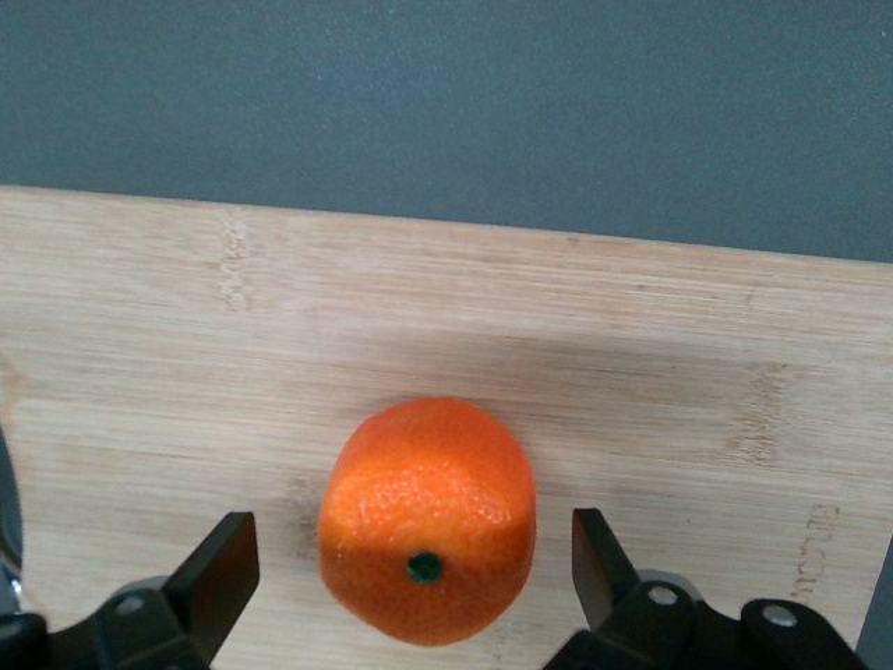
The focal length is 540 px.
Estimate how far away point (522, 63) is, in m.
0.174
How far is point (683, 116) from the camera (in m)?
0.175
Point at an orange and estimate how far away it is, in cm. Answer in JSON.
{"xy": [429, 521], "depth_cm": 14.0}
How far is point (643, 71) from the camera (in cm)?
17.3
